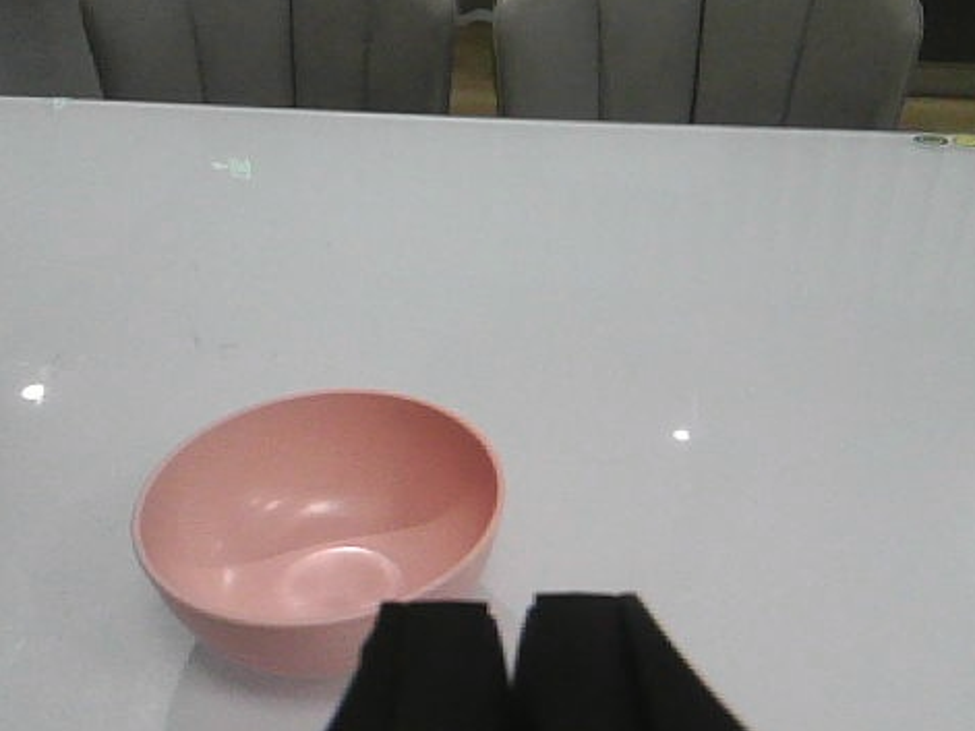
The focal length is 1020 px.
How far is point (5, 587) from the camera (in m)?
0.418
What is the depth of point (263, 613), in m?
0.393
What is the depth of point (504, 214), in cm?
71.7
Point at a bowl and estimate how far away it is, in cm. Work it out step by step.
Location: (315, 508)
Endpoints: (181, 616), (462, 423)
Span in the image = √((462 - 181)² + (616 - 423)²) = 341 px
Actual span ≈ 13.0 cm
Depth = focal length · actual span / span in the image = 1020 · 13.0 / 341 = 38.9 cm
